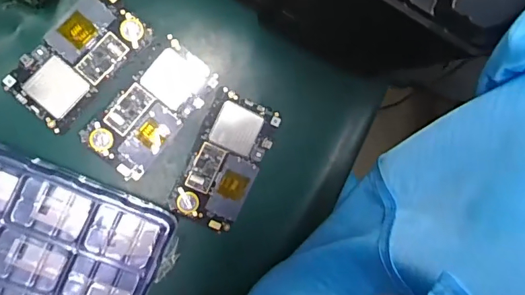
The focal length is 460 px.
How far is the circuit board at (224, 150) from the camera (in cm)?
43.3
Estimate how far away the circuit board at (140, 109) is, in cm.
41.8
